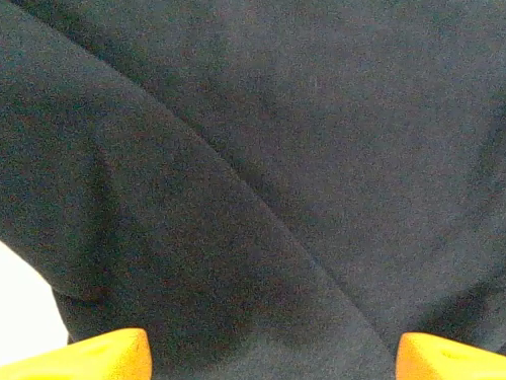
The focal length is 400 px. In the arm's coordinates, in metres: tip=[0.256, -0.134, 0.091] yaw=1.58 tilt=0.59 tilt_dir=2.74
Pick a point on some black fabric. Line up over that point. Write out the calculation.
Black fabric: pixel (280, 166)
Where the gripper would land: (226, 301)
Gap right in the image ≈ 0.024 m
Gap up in the image ≈ 0.058 m
Image right, in the arm's axes = (cos(yaw), sin(yaw)) = (cos(1.58), sin(1.58)) = (-0.009, 1.000)
Image up, in the arm's axes = (-sin(yaw), cos(yaw)) = (-1.000, -0.009)
Move = gap right × image right + gap up × image up = 0.024 × (-0.009, 1.000) + 0.058 × (-1.000, -0.009) = (-0.058, 0.023) m
Goal = tip + move = (0.256, -0.134) + (-0.058, 0.023) = (0.198, -0.111) m
Distance to move = √((-0.058)² + 0.023²) = 0.062 m
Lined up before the move (within 0.02 m)? 0.062 ≥ 0.02, so no
